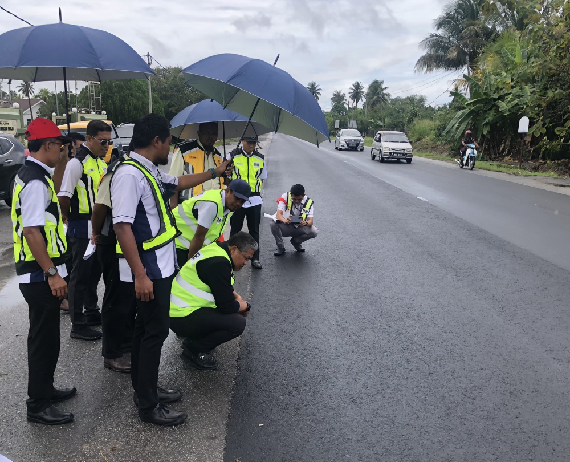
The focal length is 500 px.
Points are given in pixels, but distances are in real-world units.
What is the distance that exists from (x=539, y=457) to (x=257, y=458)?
1.72 metres

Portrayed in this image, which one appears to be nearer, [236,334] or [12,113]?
[236,334]

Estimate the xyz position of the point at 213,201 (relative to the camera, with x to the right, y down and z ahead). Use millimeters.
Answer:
(-653, -273, 4586)

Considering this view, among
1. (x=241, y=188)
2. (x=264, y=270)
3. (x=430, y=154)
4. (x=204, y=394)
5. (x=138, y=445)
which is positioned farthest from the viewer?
(x=430, y=154)

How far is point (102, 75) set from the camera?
6.05 m

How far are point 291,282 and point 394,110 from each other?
218 ft

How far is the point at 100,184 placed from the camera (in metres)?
4.10

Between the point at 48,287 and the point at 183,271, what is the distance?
1.00 m

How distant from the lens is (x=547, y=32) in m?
17.8

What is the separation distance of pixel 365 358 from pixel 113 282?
2207 millimetres

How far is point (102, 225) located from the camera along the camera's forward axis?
167 inches

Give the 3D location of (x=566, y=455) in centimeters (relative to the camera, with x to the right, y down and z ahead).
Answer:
(173, 138, 309)

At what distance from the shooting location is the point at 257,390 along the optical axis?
151 inches

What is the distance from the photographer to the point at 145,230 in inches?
124

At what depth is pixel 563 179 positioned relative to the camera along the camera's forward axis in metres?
18.6

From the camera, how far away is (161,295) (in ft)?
10.6

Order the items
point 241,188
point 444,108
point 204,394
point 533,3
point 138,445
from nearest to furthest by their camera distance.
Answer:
point 138,445 → point 204,394 → point 241,188 → point 533,3 → point 444,108

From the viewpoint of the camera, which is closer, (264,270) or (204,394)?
(204,394)

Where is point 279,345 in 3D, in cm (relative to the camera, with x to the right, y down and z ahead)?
(-6, 106, 465)

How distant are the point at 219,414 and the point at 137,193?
1633 millimetres

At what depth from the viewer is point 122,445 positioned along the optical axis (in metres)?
3.12

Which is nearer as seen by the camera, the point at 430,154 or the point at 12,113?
the point at 12,113

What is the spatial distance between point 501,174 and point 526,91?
4.54 meters
